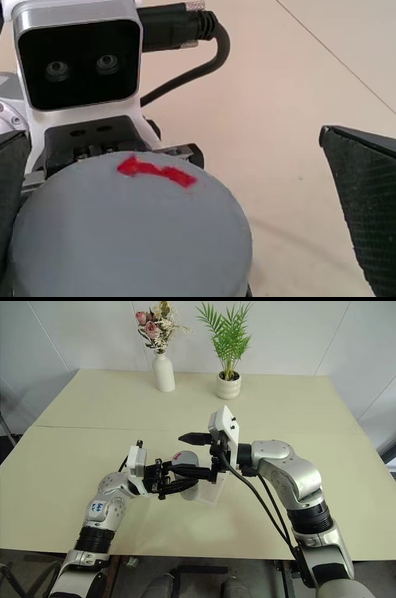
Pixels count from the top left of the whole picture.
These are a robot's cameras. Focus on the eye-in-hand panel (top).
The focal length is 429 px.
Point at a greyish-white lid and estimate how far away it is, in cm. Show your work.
Position in the image: (132, 242)
Edges: (12, 259), (251, 259)
Apparent span = 251 − 12 = 239 px
True span ≈ 4.4 cm
Distance = focal length × true span ÷ apparent span = 429 × 4.4 ÷ 239 = 7.9 cm
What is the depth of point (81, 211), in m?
0.084
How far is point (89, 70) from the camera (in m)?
0.148
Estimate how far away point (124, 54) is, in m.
0.147
